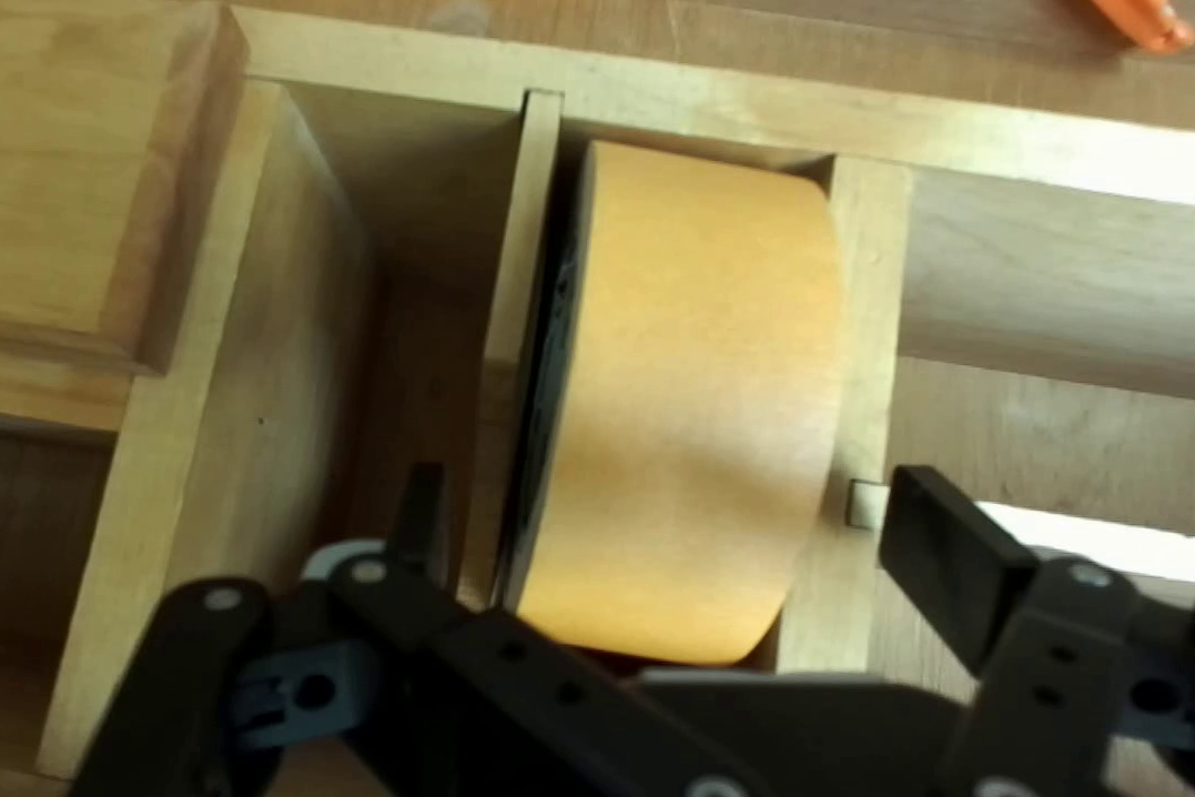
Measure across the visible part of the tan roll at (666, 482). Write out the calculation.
Actual size ≈ 10.9 cm
Endpoints: (638, 658), (719, 163)
Size in pixels = sqrt((719 - 638)^2 + (658 - 163)^2) = 502 px
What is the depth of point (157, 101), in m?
0.168
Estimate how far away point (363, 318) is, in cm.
28.4
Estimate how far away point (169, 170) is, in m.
0.167
